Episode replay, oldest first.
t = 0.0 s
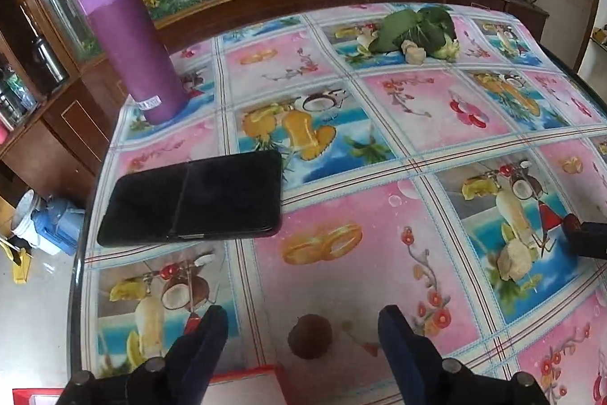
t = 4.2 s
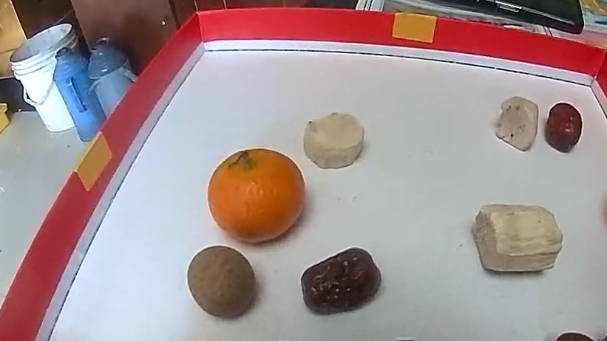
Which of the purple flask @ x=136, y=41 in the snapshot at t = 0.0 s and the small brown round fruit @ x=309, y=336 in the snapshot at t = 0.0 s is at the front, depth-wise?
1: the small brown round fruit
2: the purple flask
1: the small brown round fruit
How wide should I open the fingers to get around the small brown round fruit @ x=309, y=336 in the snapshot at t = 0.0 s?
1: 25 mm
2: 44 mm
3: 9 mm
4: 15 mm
1: 25 mm
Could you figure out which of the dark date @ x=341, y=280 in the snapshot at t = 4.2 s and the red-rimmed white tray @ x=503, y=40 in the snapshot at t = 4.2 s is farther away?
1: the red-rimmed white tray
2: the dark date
1: the red-rimmed white tray
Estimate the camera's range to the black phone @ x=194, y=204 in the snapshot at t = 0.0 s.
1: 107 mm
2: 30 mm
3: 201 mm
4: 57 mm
3: 201 mm
